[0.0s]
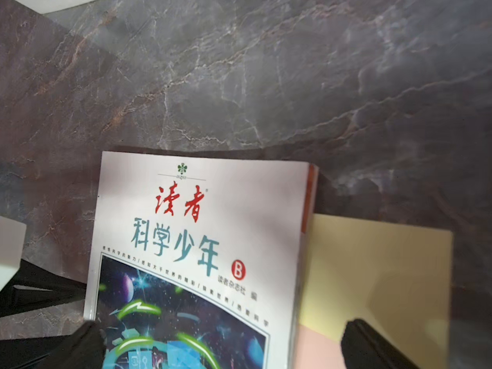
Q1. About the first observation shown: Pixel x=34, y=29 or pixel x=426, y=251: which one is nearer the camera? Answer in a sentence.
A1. That's pixel x=426, y=251.

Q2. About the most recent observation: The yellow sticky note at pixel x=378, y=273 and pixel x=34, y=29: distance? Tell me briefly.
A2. About 467 millimeters apart.

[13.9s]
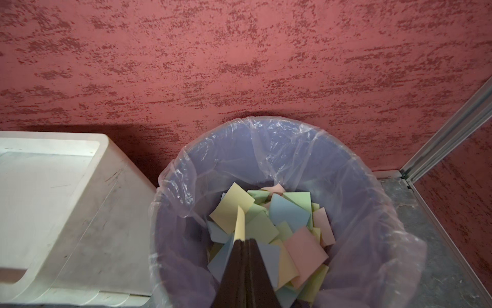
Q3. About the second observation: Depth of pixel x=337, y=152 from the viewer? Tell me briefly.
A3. Looks like 222 millimeters.

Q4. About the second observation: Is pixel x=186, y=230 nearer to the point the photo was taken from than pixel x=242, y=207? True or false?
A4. true

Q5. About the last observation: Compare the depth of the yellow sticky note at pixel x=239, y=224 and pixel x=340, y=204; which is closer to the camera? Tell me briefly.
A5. Looks like the yellow sticky note at pixel x=239, y=224.

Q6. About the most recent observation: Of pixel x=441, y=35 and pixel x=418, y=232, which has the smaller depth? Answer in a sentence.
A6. The nearer one is pixel x=441, y=35.

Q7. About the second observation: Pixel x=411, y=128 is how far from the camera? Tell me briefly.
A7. 389 millimeters from the camera.

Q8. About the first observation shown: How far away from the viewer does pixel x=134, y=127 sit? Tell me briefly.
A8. Close to 222 millimeters.

